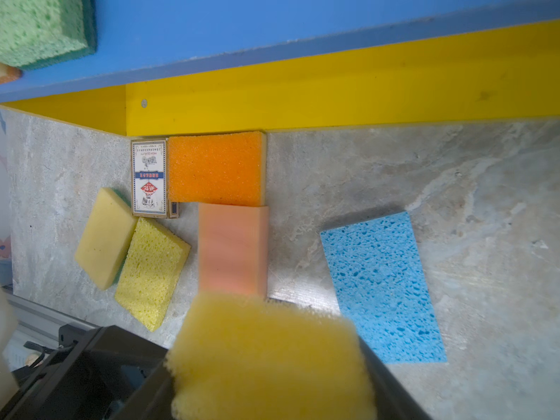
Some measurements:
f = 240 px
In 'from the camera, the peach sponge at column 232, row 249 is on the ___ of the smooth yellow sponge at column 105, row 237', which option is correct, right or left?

Right

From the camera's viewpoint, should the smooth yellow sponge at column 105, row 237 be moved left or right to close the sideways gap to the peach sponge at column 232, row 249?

Right

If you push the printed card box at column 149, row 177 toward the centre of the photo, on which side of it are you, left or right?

Left

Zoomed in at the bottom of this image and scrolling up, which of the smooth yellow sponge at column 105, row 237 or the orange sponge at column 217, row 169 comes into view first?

The smooth yellow sponge

